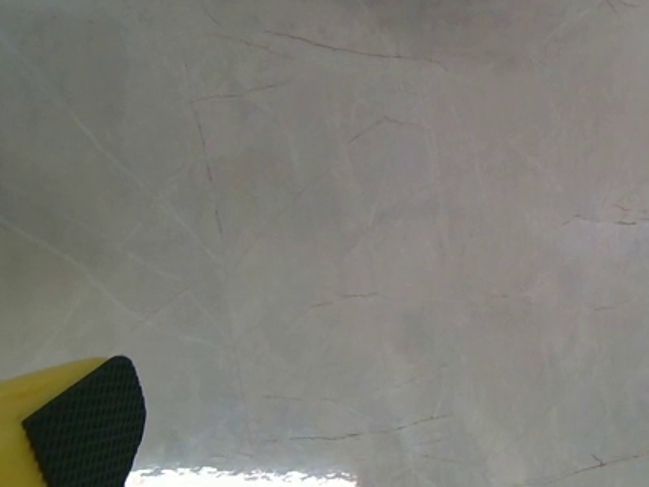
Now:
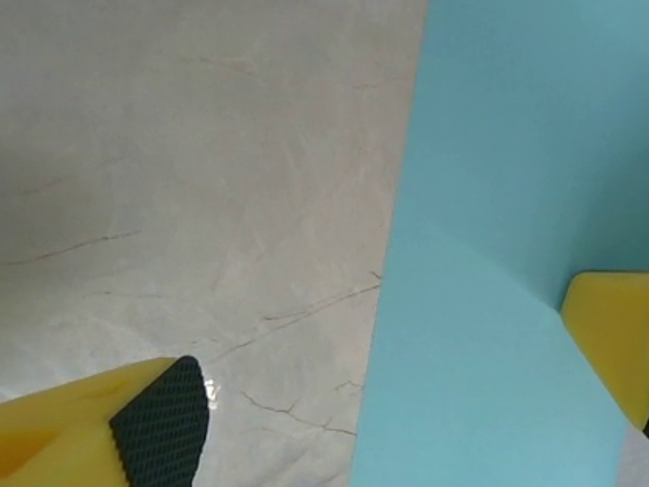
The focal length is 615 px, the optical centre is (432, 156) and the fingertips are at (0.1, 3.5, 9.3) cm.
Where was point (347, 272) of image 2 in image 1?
[574, 453]
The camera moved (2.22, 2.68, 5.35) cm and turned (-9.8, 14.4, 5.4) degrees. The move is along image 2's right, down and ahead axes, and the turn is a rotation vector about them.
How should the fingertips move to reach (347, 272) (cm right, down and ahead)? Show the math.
Same point in image 1: (574, 453)
Lens distortion: small
Without the rotation = (574, 453) rotated by (9.8, -14.4, -5.4) degrees = (433, 319)
Parallax in x = 433 - 347 = 86 px
Pixels from centre = 433 - 432 = 1 px
Depth = (focal length * move right - pixels from centre * move ahead) / parallax = (615 * 2.22 - 1 * 5.35) / 86 = (1365.3 - 5.35) / 86 = 1359.95 / 86 = 15.8 cm
Right of the camera = (x - centre x) * depth / focal length = (347 - 432) * 15.8 / 615 = -2.2 cm
Down from the camera = (y - centre y) * depth / focal length = (272 - 156) * 15.8 / 615 = 3.0 cm
From the fingertips = (right, down, depth) - fingertips = (-2.2, 3.0, 15.8) - (0.1, 3.5, 9.3) = (-2.3, -0.5, 6.5) cm
Would closing now pinch that exact spot? no
